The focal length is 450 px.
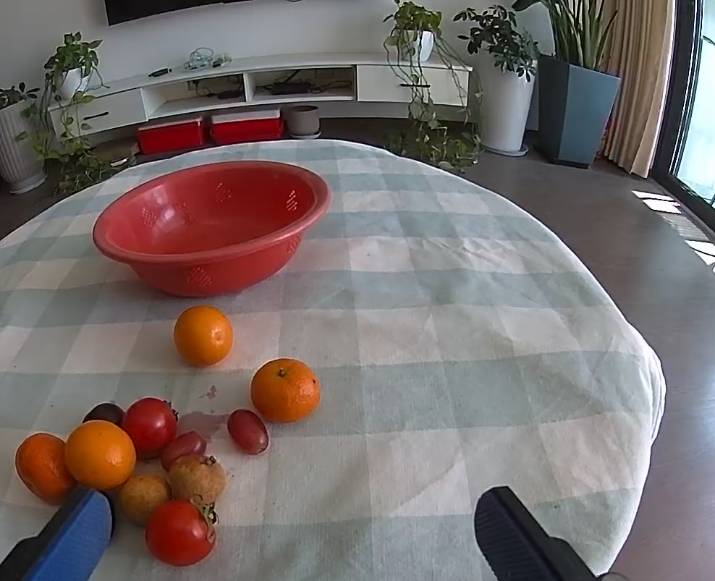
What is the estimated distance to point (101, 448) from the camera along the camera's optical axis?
176 millimetres

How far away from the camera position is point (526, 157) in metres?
2.131

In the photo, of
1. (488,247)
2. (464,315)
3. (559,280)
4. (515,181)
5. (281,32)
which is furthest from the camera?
(281,32)

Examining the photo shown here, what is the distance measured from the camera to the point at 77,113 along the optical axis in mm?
1731

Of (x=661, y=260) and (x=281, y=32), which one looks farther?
(x=281, y=32)

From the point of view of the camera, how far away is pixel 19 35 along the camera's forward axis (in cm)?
161.7

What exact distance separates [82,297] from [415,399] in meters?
0.289

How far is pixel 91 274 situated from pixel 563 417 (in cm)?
40.5

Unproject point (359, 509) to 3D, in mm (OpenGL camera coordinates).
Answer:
(3, -106, -198)

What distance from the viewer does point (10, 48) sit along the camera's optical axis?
5.375ft

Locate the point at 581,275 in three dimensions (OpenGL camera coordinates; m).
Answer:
(0.213, 0.022, -0.384)

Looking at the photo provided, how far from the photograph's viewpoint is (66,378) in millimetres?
259

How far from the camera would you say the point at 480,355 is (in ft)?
0.953

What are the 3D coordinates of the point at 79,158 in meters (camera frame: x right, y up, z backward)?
(-1.338, 0.722, -1.842)

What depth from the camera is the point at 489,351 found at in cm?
29.3

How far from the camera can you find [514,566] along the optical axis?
8.1 centimetres

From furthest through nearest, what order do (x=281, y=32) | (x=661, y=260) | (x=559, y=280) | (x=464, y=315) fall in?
1. (x=281, y=32)
2. (x=661, y=260)
3. (x=559, y=280)
4. (x=464, y=315)

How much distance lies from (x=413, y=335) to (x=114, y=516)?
0.219 meters

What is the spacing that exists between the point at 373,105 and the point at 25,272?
223.3 centimetres

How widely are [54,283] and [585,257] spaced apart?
1.495m

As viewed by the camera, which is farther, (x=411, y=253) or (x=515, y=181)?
(x=515, y=181)

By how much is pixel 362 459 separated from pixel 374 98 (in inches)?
77.27

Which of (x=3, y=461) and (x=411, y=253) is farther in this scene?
(x=411, y=253)
